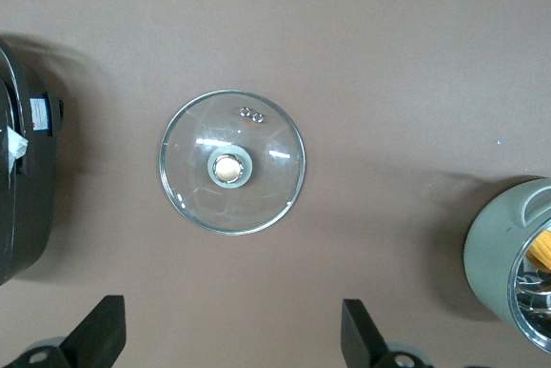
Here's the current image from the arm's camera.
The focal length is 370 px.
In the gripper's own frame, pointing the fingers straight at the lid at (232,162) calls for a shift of 2.7cm left and 5.3cm up.
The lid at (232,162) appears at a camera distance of 56.2cm.
